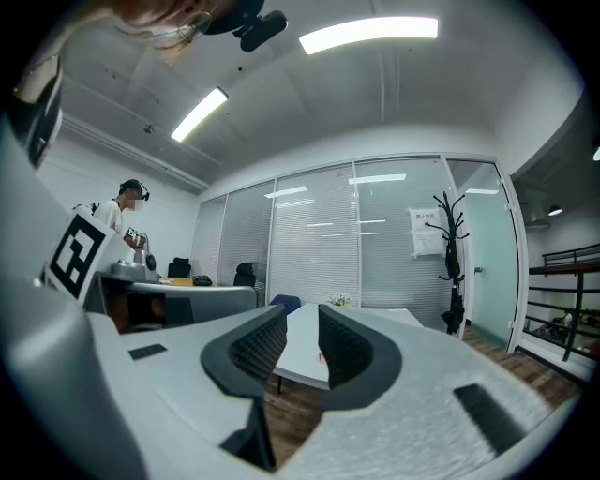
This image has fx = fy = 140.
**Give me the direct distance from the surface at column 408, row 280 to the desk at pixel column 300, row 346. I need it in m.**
1.109 m

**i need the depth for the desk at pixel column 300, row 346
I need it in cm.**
59.5 cm

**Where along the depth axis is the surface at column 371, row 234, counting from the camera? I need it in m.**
1.307 m

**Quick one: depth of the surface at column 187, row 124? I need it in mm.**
1309 mm

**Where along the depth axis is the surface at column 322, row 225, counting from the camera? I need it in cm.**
153.6 cm

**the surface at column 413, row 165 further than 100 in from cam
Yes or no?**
no

